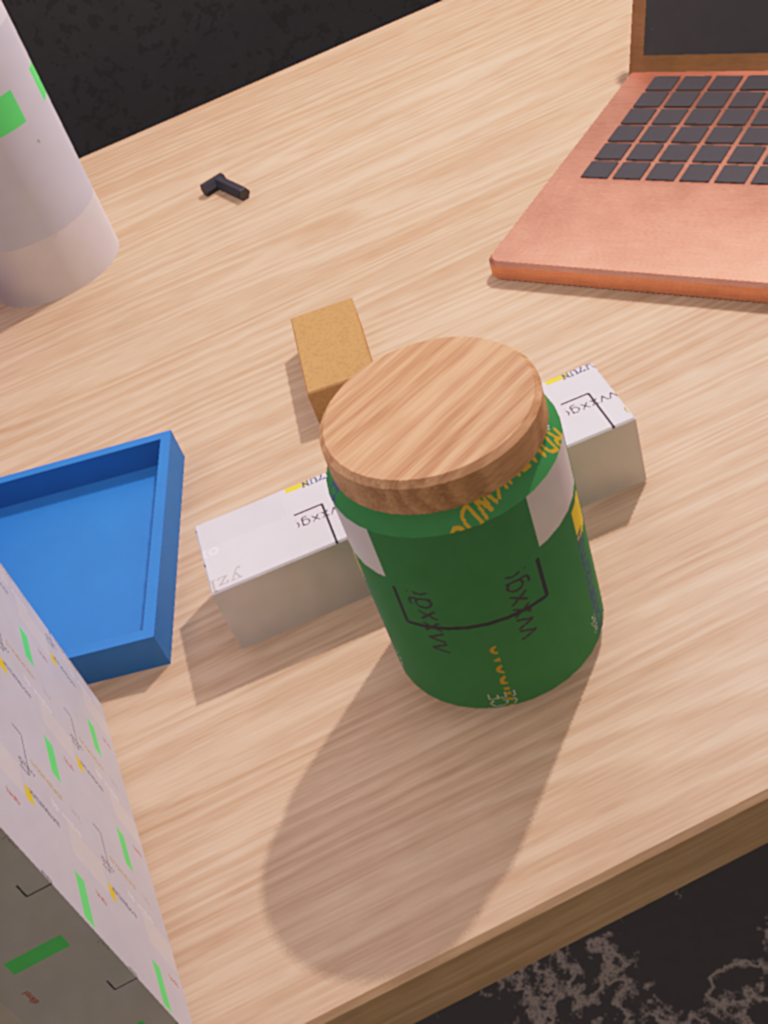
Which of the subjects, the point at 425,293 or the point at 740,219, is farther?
the point at 425,293

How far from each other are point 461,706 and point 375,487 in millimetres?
108

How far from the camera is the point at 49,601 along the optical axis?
0.55 meters

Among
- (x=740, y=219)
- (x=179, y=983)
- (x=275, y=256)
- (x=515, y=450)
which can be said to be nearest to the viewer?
(x=515, y=450)

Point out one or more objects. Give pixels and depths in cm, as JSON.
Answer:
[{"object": "box", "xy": [329, 350], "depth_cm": 60.1}, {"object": "hex key", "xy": [225, 187], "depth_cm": 79.5}]

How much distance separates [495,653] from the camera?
41.5cm

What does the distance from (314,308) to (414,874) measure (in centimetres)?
35.9

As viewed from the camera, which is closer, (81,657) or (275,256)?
(81,657)

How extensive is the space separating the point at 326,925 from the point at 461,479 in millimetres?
156

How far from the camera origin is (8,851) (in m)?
0.30

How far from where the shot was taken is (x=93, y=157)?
0.91m

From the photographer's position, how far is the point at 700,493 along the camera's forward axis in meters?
0.49

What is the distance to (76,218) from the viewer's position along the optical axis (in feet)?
2.44

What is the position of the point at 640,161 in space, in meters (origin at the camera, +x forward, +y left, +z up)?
(0.664, -0.141, 0.193)

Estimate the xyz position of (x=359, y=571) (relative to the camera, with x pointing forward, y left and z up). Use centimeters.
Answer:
(49.0, 1.0, -2.4)

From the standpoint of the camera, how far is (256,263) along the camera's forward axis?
725 mm

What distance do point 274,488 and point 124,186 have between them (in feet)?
1.26

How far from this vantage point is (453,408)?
386 mm
